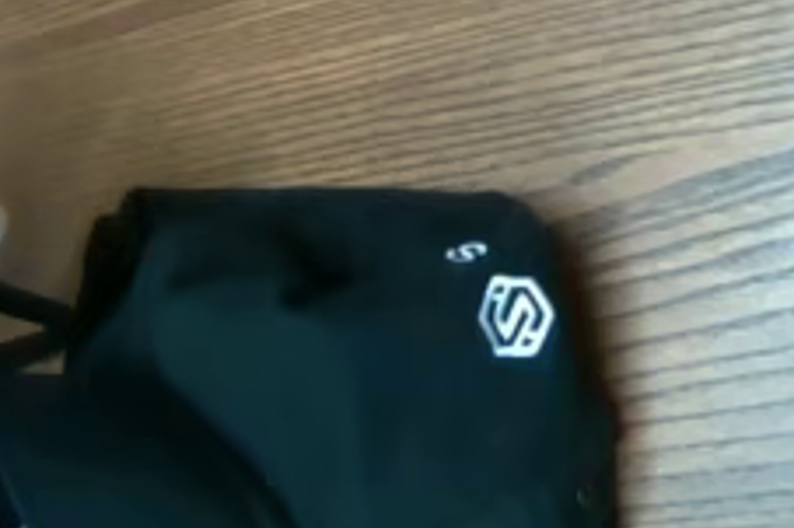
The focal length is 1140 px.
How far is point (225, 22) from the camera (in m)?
0.435
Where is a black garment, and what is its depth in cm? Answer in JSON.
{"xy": [306, 463], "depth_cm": 32.4}
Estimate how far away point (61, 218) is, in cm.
46.8
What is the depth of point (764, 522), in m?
0.338
